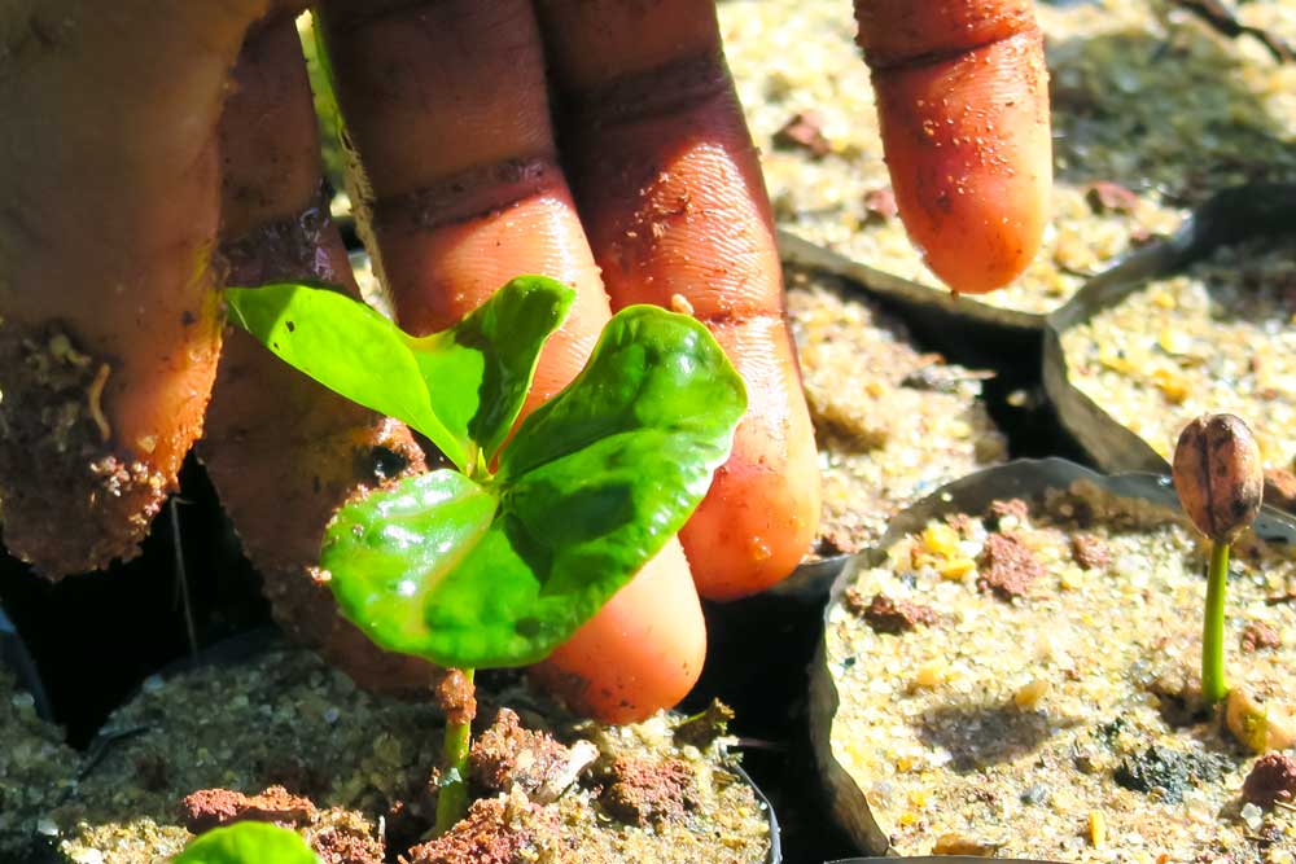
Say how far the green seedling near column 517, row 498 is from the green stem near column 454, row 772. Round it. Tell me briefly. -> approx 0.03 metres
Say how far the spot at pixel column 43, row 140 is from the brown seed husk near column 1218, row 476. Round it. Tell me briefly. -> approx 0.11 metres
Say how far the spot at pixel column 433, row 635 is from the spot at pixel column 827, row 667. Round it. Tell me briefly. -> approx 0.06 metres
In this photo, does the brown seed husk lie less than 0.5 metres from the point the shot was taken from? (yes/no) -> Yes.
